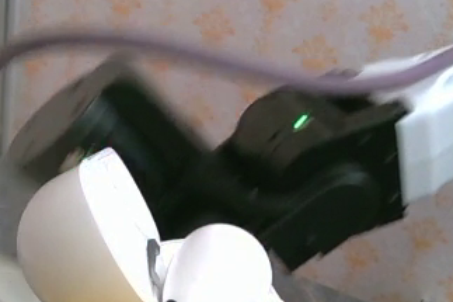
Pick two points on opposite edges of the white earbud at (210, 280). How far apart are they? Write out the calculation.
True size: about 1.4 cm
Opposite edges: (167, 270), (268, 295)
Apparent size = sqrt((268 - 167)^2 + (295 - 270)^2) = 104 px
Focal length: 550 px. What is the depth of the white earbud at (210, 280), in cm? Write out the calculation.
Depth = focal length * true size / apparent size = 550 * 1.4 / 104 = 7.4 cm
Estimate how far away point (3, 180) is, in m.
0.82
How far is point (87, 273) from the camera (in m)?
0.07
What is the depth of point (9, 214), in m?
0.75
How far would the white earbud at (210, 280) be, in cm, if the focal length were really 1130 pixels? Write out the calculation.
Depth = focal length * true size / apparent size = 1130 * 1.4 / 104 = 15.2 cm
